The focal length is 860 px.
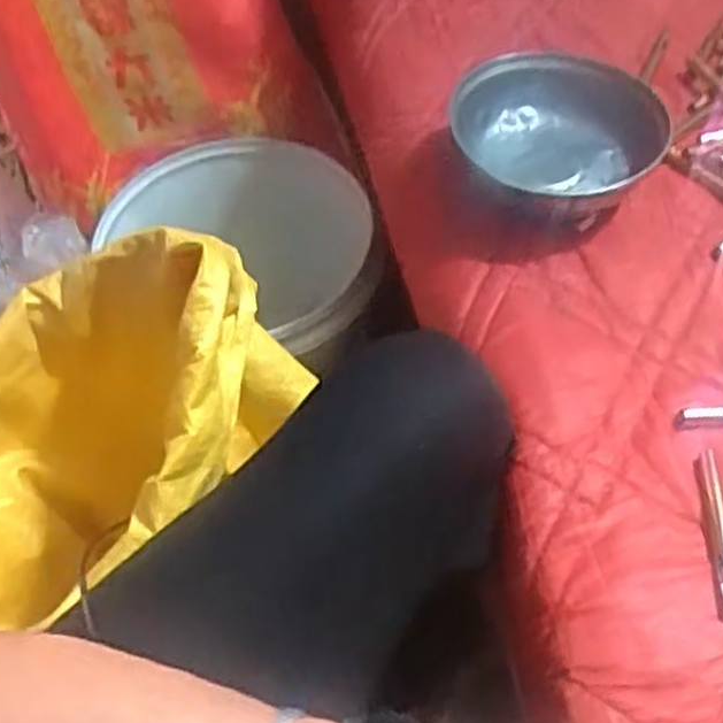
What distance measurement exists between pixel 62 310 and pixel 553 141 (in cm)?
37.7

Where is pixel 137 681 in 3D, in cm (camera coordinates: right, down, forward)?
(-8.3, 12.0, 33.7)

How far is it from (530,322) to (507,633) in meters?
0.18

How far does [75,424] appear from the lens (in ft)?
2.28

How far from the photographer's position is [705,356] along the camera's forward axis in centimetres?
49.6

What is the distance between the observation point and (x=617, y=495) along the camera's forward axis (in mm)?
446

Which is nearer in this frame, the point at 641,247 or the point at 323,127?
the point at 641,247

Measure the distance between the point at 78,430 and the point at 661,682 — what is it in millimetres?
478

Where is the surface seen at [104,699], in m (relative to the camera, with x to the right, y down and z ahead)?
(-0.093, 0.122, 0.327)

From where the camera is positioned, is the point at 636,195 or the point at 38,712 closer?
the point at 38,712

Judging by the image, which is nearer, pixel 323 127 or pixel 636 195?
pixel 636 195

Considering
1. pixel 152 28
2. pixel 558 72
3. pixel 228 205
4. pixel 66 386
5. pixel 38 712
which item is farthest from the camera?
pixel 228 205

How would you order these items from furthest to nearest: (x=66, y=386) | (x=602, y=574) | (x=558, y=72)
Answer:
(x=66, y=386) → (x=558, y=72) → (x=602, y=574)

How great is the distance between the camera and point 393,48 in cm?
71.6

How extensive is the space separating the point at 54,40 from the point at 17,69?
0.312 feet

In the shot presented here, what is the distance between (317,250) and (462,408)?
0.56 m

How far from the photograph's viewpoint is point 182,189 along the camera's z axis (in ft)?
3.10

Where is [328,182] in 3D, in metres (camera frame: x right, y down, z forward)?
(-0.035, -0.193, 0.925)

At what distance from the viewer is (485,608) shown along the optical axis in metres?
0.44

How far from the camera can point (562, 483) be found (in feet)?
1.49

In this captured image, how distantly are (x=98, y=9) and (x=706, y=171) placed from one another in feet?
1.88

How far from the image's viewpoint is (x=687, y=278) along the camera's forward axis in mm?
530

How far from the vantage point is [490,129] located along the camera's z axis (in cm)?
59.4
